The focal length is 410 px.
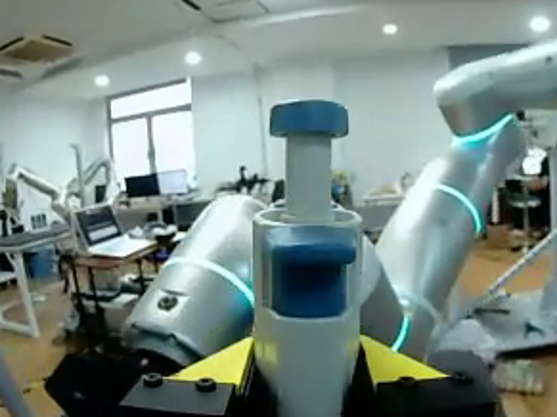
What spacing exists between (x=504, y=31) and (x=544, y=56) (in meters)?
4.84

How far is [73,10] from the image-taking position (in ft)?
9.32

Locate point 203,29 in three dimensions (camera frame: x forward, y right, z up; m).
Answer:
(3.818, -0.782, 1.813)

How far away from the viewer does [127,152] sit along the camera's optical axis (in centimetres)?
601.9

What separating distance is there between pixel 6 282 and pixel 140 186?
2.52m

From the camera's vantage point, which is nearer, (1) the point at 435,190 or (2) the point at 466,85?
(1) the point at 435,190

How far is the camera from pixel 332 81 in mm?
5230

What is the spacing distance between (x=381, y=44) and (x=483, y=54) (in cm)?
145.5

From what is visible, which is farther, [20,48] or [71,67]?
[71,67]

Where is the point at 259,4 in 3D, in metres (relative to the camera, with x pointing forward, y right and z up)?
(3.470, -0.200, 1.903)

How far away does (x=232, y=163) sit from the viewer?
5.65 meters

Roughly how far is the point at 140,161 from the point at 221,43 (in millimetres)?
2515

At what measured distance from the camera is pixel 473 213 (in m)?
0.43

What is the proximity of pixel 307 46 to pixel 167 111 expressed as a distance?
2362 mm

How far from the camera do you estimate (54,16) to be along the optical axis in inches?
112.49

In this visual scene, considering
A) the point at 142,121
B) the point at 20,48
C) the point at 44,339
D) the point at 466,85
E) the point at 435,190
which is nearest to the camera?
the point at 435,190

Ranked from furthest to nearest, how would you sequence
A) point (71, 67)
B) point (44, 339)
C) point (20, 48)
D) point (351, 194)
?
point (351, 194) → point (71, 67) → point (20, 48) → point (44, 339)

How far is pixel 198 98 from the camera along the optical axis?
18.703 ft

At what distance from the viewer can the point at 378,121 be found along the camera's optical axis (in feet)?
16.92

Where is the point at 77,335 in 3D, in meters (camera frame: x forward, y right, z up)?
(2.716, -1.530, -0.974)

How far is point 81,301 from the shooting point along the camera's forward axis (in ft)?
6.97

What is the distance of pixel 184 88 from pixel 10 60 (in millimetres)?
2689
